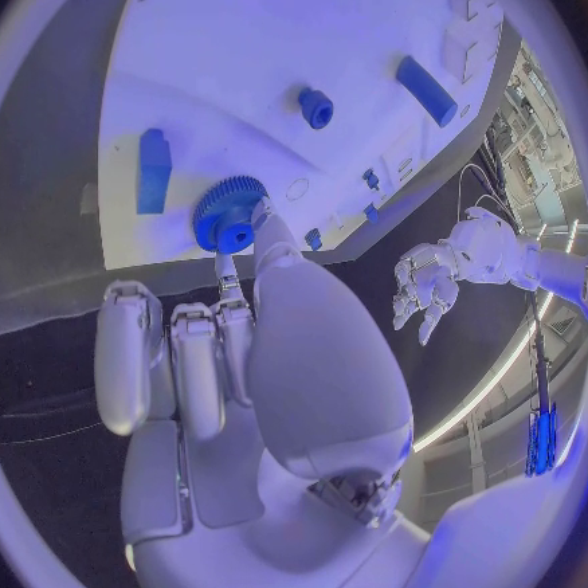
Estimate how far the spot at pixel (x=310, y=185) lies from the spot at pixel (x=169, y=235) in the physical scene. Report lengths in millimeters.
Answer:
~127 mm
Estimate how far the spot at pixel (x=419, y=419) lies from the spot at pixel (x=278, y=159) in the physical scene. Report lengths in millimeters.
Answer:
~1415 mm
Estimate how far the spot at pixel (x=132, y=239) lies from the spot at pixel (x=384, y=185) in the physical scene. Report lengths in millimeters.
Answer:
~318 mm
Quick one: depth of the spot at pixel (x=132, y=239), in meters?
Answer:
~0.090 m
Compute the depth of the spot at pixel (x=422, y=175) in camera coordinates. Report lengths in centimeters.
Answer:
~29.8 cm
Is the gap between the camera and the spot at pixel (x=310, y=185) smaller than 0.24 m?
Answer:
yes
